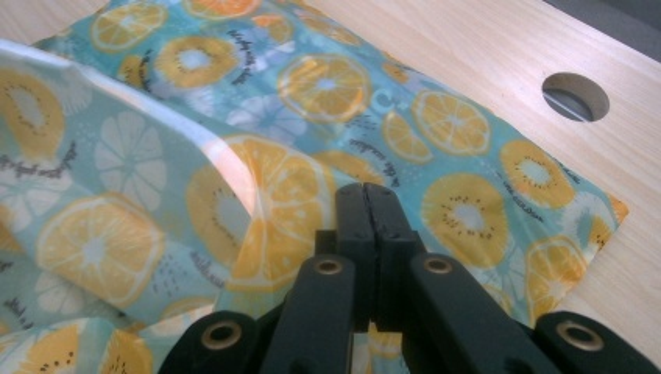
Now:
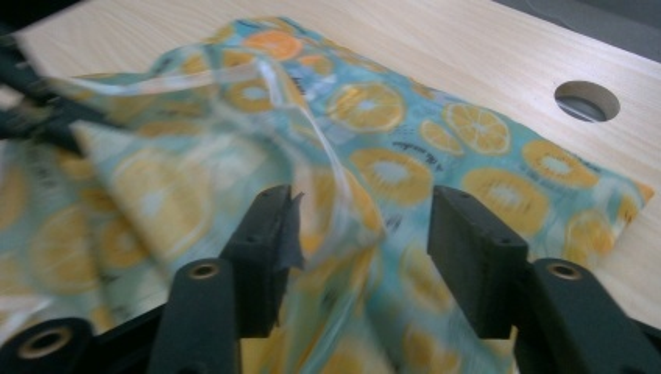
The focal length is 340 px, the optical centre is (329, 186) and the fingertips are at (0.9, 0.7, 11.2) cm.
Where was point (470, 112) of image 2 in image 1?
[446, 103]
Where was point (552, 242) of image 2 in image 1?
[514, 274]
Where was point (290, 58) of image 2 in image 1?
[244, 15]
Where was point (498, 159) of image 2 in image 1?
[475, 160]
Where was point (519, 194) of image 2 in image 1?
[488, 210]
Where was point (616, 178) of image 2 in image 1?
[594, 190]
